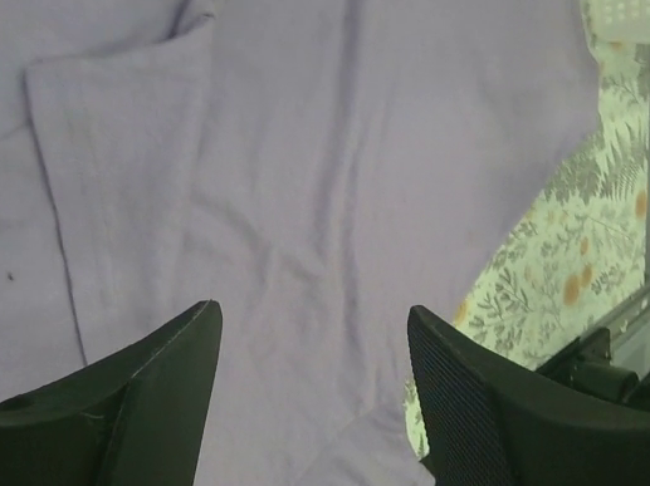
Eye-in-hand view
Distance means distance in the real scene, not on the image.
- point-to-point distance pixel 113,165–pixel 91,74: 1.6 inches
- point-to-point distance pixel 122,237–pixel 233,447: 5.6 inches
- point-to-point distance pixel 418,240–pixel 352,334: 3.6 inches
